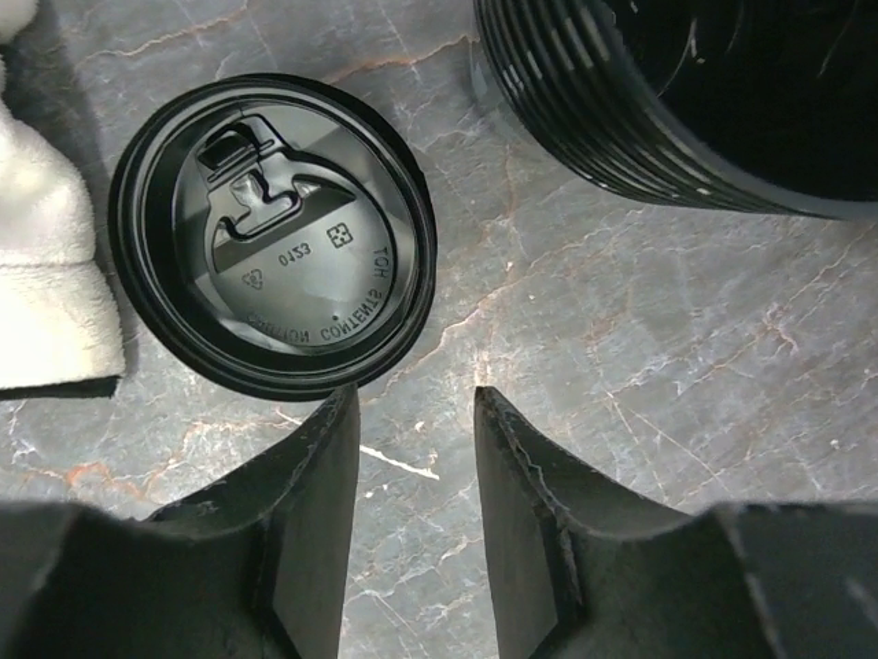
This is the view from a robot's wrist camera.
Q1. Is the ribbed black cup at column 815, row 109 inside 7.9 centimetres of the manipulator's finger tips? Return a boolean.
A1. False

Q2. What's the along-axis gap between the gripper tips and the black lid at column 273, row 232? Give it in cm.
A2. 5.1 centimetres.

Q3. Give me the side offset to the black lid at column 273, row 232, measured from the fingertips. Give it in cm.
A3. Left 4.2 centimetres.

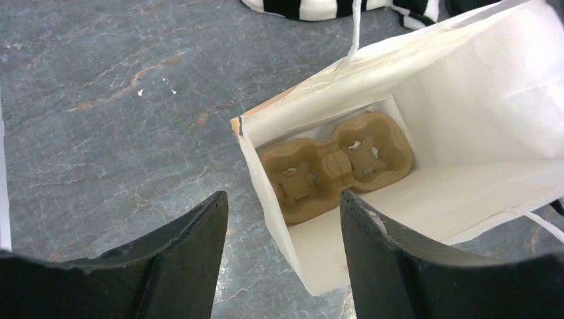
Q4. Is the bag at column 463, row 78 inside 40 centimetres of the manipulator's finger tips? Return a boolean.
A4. True

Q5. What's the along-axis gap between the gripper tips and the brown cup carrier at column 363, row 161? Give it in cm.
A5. 18.7 centimetres.

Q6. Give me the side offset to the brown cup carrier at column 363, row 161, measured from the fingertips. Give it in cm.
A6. Right 11.7 centimetres.

